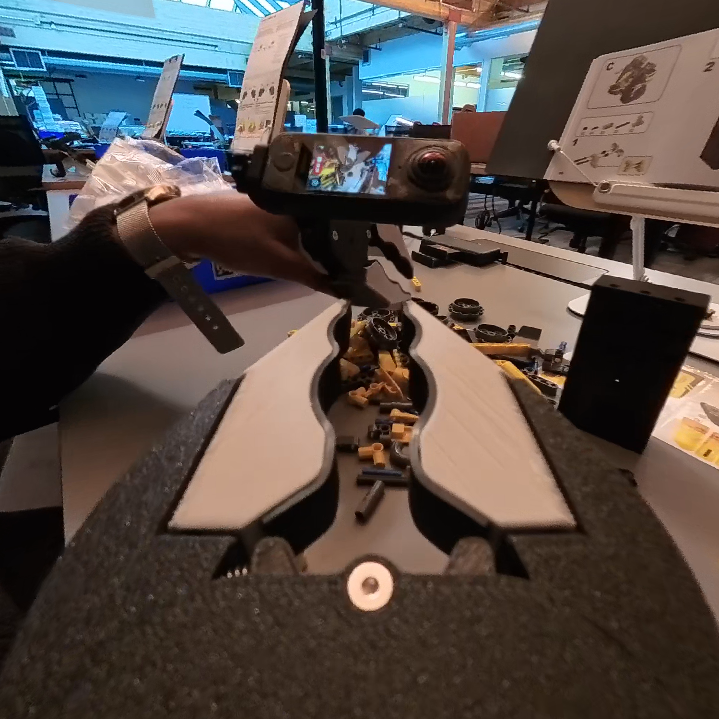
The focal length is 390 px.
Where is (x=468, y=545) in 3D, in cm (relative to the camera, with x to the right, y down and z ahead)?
(1.7, 2.9, 6.1)

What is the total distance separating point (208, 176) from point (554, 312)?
46.6 centimetres

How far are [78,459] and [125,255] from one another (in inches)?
5.45

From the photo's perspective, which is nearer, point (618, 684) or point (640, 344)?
point (618, 684)

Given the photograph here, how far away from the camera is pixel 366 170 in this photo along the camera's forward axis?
0.20 m

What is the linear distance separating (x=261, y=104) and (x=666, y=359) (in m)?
1.40

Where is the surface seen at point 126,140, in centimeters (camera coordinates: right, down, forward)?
(-33.9, -32.3, 57.3)

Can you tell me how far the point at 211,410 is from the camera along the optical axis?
3.50 inches

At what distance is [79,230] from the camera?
284mm

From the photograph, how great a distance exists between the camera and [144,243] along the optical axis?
0.904ft

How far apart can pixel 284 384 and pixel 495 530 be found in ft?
0.18

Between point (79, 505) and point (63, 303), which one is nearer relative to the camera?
point (79, 505)

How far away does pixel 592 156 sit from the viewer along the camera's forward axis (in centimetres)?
36.8

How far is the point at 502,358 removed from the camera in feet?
1.13

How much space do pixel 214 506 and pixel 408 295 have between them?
11.46 inches

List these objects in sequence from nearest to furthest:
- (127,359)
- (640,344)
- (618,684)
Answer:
(618,684)
(640,344)
(127,359)

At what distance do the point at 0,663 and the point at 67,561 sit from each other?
0.612 ft

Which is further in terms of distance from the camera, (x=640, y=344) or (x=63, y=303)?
(x=63, y=303)

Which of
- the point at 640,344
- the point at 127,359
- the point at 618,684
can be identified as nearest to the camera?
the point at 618,684

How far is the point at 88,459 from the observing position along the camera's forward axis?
0.26 m

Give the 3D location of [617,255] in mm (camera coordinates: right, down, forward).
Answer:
(2187, -889, 3104)

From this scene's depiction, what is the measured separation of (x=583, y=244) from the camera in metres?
2.42

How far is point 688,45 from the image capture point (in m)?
0.31
